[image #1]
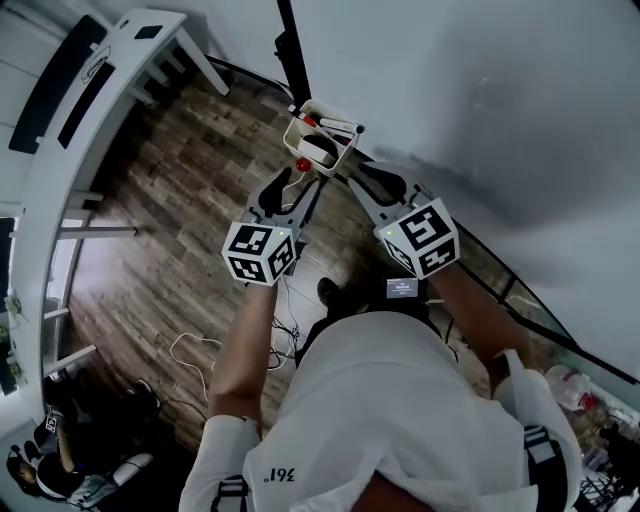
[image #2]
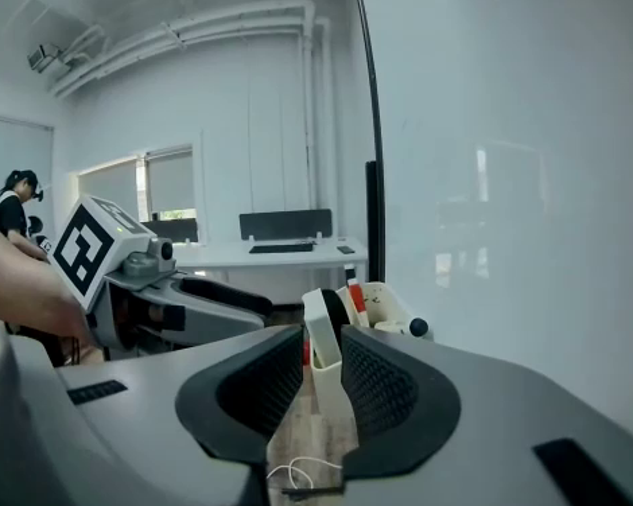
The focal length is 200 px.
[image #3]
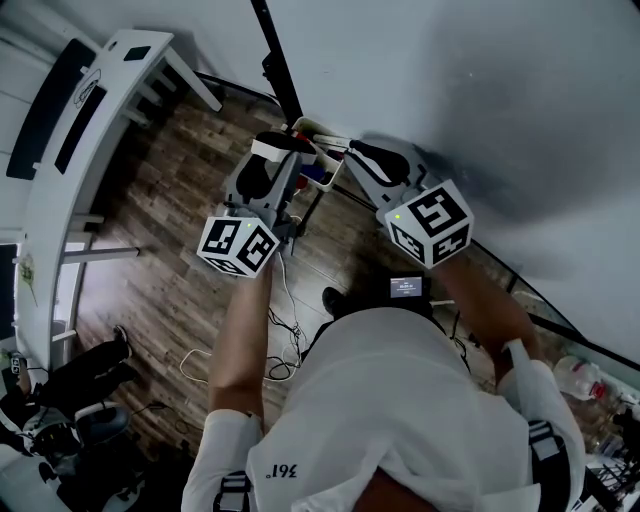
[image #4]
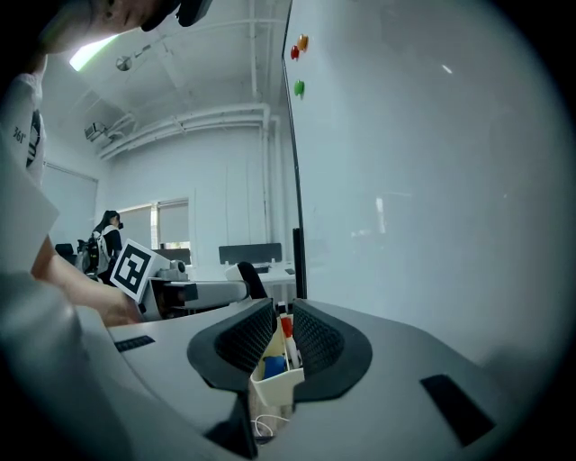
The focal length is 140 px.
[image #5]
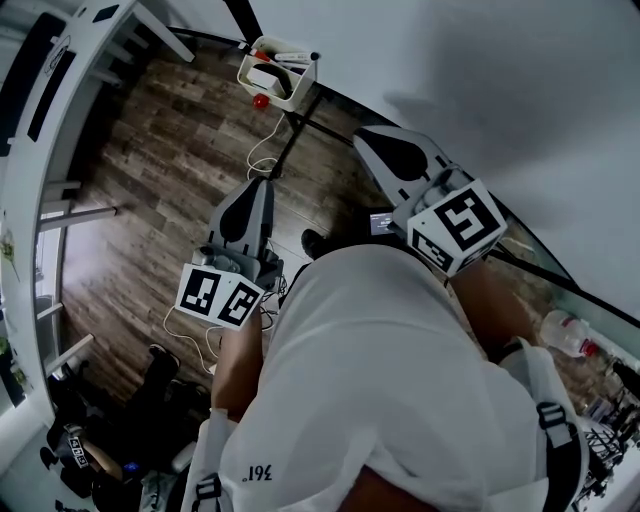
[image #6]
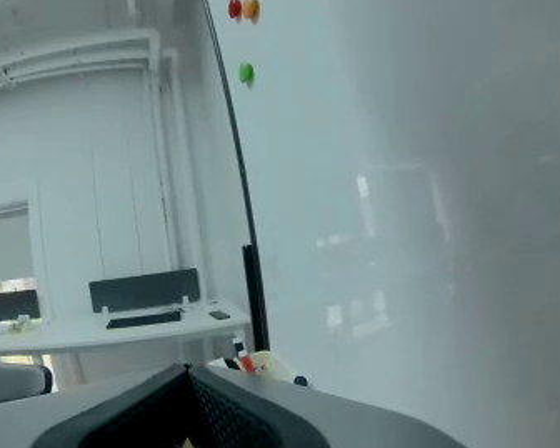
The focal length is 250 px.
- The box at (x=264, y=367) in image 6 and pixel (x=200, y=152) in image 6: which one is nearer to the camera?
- the box at (x=264, y=367) in image 6
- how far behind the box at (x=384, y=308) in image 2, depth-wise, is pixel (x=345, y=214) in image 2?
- 1580 mm
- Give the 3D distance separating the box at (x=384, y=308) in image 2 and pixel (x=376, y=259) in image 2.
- 69 mm
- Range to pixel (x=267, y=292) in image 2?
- 2034 mm
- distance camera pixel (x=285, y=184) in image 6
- 279 mm
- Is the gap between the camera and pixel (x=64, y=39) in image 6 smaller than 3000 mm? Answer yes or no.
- yes
